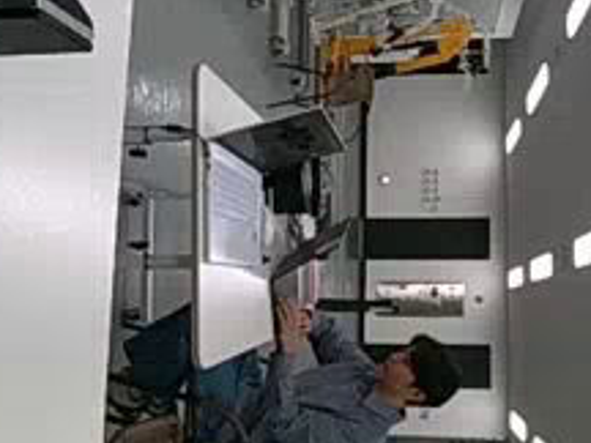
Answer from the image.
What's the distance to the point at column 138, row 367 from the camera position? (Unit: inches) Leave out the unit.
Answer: 74.9
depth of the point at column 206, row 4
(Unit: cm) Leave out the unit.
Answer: 320.3
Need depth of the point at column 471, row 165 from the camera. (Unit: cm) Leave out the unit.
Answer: 751.8
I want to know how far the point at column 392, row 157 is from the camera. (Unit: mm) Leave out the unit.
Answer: 7681
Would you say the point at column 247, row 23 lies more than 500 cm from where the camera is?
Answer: no
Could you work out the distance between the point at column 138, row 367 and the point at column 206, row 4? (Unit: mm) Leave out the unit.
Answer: 2046
